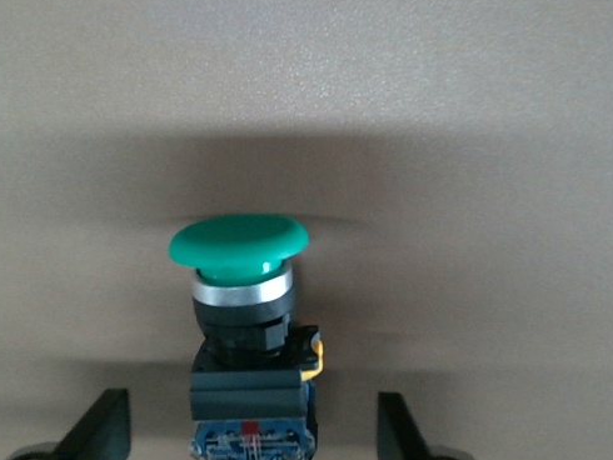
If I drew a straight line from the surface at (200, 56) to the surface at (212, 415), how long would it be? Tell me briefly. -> My estimate is 0.106 m.
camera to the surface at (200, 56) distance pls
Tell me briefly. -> I'd estimate 0.145 m.
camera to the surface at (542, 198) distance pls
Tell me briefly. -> About 0.150 m.
